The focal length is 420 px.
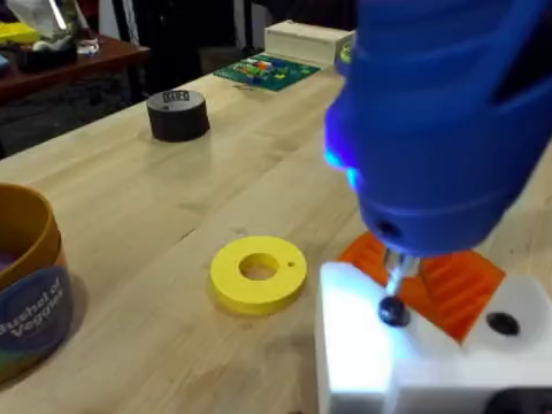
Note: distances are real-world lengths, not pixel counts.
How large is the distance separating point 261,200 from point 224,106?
0.986ft

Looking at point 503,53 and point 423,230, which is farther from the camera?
point 423,230

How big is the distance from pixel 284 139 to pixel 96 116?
263.9 centimetres

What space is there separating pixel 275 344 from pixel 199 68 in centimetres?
250.1

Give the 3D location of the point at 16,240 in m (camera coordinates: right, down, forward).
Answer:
(-0.222, 0.029, 0.374)

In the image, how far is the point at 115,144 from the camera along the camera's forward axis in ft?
2.042

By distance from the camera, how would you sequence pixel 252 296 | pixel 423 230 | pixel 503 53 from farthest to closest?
pixel 252 296, pixel 423 230, pixel 503 53

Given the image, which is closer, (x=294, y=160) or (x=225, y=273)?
(x=225, y=273)

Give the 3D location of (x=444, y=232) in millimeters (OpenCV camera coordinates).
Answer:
(36, 5, 86)

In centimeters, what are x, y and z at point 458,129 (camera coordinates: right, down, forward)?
(3.2, -1.3, 7.1)

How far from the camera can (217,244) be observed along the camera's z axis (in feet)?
1.436

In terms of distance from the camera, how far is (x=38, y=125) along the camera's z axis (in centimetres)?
279.4

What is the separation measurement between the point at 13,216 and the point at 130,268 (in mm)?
106

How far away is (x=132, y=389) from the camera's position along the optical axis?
0.309 m

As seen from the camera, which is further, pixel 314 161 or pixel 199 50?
pixel 199 50

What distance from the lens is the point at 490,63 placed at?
66 mm

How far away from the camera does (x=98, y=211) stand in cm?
49.0

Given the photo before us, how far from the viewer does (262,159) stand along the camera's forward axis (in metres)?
0.585

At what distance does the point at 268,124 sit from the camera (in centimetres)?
67.8

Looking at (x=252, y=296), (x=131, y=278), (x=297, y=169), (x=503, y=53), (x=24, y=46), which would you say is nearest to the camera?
(x=503, y=53)

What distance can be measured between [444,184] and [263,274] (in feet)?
1.081

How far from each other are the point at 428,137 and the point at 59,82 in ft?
4.431

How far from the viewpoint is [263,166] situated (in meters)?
0.570
